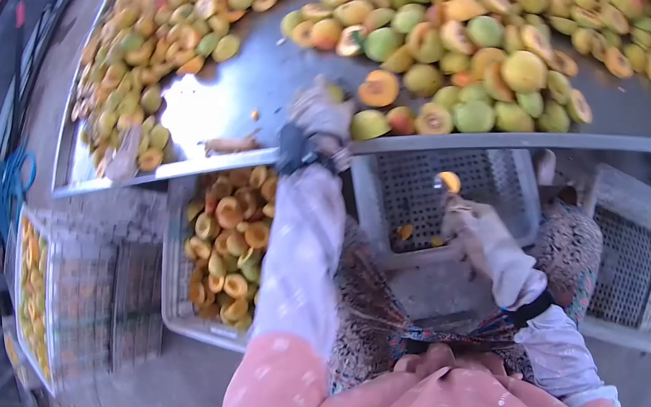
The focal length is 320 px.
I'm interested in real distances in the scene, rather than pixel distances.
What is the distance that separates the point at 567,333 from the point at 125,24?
1.11 m

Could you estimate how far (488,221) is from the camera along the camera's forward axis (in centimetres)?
33.1

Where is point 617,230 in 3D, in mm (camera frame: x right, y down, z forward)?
(857, 73, 623)

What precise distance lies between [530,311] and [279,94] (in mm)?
531

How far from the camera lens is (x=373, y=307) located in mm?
425

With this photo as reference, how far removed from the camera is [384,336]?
0.43m

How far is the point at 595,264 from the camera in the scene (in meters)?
0.31

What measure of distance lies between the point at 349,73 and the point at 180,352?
106.2 cm

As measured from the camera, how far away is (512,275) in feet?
0.95

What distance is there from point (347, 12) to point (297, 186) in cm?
37.1

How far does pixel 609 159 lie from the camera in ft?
1.93

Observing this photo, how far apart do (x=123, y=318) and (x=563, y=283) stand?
3.734ft

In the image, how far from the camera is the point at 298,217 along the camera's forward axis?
0.35 meters

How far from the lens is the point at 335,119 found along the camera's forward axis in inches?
16.60

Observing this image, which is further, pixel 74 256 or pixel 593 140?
pixel 74 256

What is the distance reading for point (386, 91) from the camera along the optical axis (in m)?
0.47

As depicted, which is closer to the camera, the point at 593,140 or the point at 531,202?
the point at 593,140

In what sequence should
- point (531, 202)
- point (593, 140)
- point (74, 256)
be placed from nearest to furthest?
point (593, 140) < point (531, 202) < point (74, 256)

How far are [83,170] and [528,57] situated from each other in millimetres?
1094

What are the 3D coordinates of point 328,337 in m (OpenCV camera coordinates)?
(0.002, 0.131, 0.291)

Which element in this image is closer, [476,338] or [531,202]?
[476,338]

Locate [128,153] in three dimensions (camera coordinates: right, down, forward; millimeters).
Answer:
(-405, -104, 548)

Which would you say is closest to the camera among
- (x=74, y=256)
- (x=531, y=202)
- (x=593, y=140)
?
(x=593, y=140)
